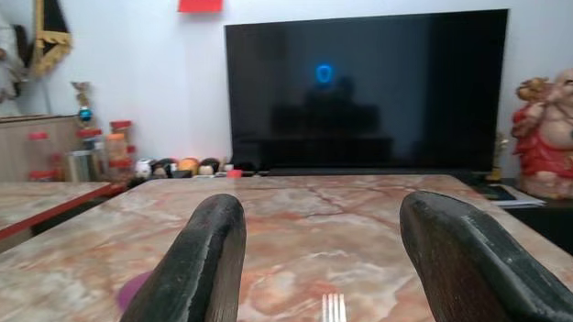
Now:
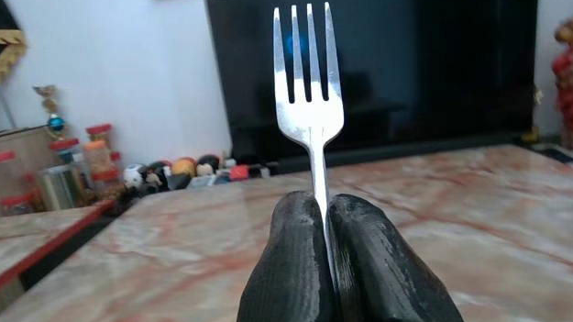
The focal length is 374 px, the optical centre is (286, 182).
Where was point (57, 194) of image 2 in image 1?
[77, 173]
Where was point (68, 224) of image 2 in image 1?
[86, 191]
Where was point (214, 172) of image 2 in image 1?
[214, 173]
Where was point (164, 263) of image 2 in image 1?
[154, 220]
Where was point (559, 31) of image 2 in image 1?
[520, 90]
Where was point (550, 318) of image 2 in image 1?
[382, 264]
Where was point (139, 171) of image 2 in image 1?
[149, 164]
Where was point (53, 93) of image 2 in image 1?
[87, 88]
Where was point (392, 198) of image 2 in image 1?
[334, 198]
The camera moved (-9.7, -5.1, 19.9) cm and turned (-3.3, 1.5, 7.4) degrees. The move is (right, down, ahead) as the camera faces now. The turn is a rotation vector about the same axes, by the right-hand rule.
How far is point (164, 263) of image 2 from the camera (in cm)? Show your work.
In image 1: (154, 220)
Lens distortion: small
Without the rotation = (154, 220) rotated by (3.3, -1.5, -7.4) degrees = (148, 216)
Shift in y = 216 - 263 = -47 px
Pixels from centre = 216 - 182 = 34 px
Depth = (focal length * move down - pixels from centre * move ahead) / shift = (374 * (-5.1) - 34 * 19.9) / (-47) = (-1907.4 - 676.6) / (-47) = -2584 / (-47) = 55.0 cm
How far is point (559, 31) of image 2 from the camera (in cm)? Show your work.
In image 1: (520, 90)
Lens distortion: small
Without the rotation = (520, 90) rotated by (3.3, -1.5, -7.4) degrees = (496, 39)
Shift in x = 496 - 559 = -63 px
Pixels from centre = 496 - 286 = 210 px
Depth = (focal length * move right - pixels from centre * move ahead) / shift = (374 * (-9.7) - 210 * 19.9) / (-63) = (-3627.8 - 4179) / (-63) = -7806.8 / (-63) = 123.9 cm
